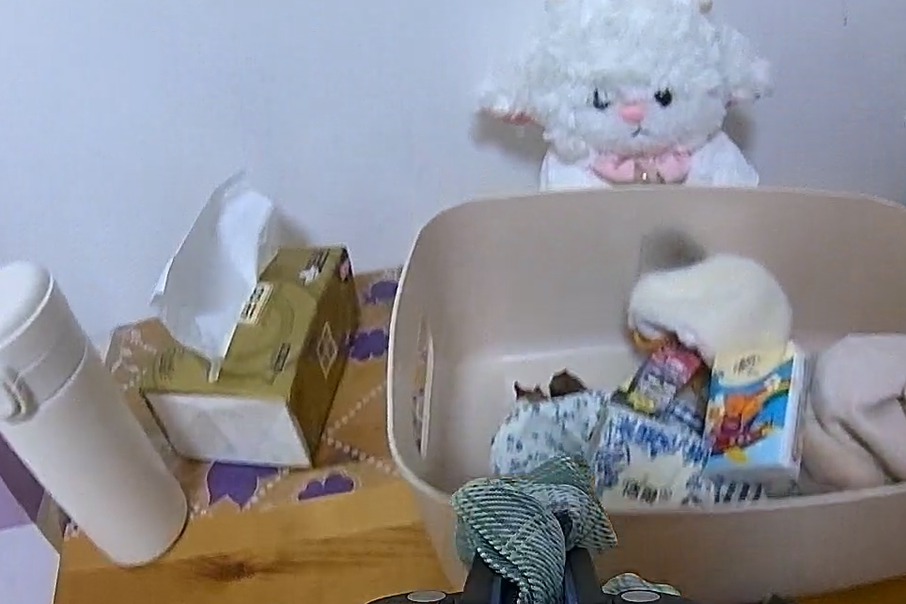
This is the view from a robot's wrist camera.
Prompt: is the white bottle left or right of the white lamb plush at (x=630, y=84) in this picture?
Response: left

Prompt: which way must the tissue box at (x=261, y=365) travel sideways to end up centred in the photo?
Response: right

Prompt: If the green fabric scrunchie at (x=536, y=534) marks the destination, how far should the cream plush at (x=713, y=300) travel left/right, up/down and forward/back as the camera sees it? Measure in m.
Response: left by 0.097 m; down by 0.078 m; back by 0.242 m

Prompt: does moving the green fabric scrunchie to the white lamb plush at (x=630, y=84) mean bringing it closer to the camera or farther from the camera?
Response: farther

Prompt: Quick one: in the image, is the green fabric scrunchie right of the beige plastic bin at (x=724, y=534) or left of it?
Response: left

